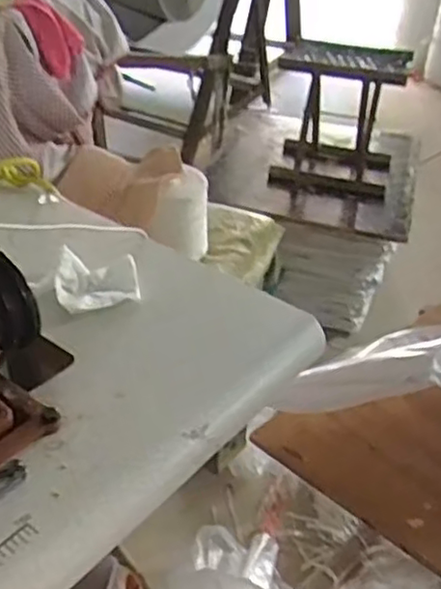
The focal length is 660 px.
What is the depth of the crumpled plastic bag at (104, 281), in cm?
67.6
